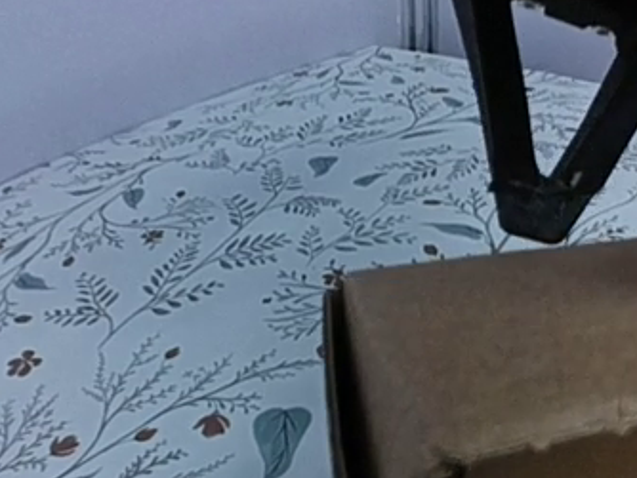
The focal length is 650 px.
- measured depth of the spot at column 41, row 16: 43.8 centimeters.
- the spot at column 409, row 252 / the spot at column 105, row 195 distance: 20.8 centimeters.
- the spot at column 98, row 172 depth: 44.2 centimeters.
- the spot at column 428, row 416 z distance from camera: 6.2 centimeters.
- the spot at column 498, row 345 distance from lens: 7.4 centimeters.
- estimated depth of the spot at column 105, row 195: 40.2 centimeters.
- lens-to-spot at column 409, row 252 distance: 30.0 centimeters.
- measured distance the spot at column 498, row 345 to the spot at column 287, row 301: 20.5 centimeters.
